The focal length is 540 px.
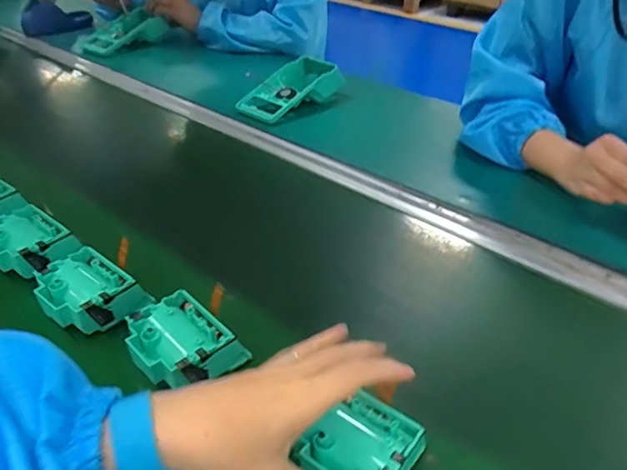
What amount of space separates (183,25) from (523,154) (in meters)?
0.89

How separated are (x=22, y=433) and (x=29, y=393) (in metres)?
0.02

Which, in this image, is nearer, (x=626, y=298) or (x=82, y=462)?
(x=82, y=462)

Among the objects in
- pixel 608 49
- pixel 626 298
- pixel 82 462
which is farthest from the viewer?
pixel 608 49

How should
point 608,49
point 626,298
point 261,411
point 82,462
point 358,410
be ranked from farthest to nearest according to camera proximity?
point 608,49 → point 626,298 → point 358,410 → point 261,411 → point 82,462

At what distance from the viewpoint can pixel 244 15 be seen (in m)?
1.18

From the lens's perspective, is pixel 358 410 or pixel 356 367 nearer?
pixel 356 367

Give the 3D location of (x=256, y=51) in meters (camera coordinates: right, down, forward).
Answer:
(-0.116, -0.375, 1.106)

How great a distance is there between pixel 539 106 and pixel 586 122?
8.3 centimetres

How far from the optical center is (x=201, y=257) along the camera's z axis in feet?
4.20

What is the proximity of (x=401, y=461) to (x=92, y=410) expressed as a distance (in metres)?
0.19

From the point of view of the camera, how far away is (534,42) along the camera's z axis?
72.2 cm

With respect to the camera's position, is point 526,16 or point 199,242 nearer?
point 526,16

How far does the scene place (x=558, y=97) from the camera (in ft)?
2.51

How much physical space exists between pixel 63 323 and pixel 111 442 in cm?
23.7

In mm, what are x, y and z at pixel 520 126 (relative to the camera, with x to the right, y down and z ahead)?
(270, -142, 707)

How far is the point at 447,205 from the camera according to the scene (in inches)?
25.52

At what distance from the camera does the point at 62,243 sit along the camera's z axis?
533 mm

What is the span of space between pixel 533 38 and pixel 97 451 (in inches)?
27.88

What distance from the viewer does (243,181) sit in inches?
48.56

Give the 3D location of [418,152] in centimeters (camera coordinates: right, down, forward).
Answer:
(24.7, -19.4, 126.9)

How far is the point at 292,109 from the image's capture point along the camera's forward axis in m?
0.88

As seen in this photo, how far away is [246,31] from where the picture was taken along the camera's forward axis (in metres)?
1.17
